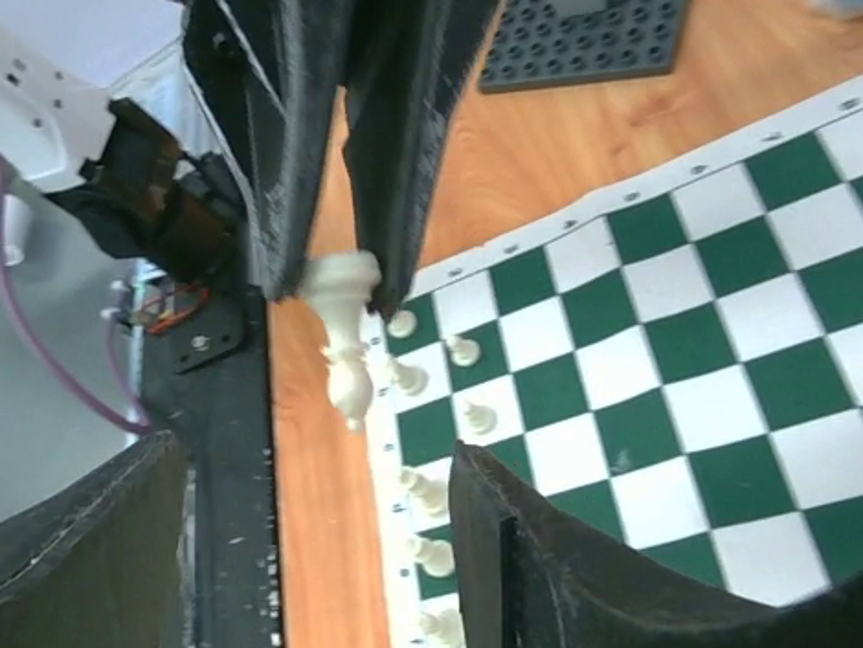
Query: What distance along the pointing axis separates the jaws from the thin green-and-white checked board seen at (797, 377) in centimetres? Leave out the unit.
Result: 14.2
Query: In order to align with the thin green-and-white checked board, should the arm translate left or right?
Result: right
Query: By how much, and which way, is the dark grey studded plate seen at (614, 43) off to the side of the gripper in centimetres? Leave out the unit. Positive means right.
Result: 17.1
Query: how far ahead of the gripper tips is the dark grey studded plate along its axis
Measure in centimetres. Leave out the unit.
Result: 37.9
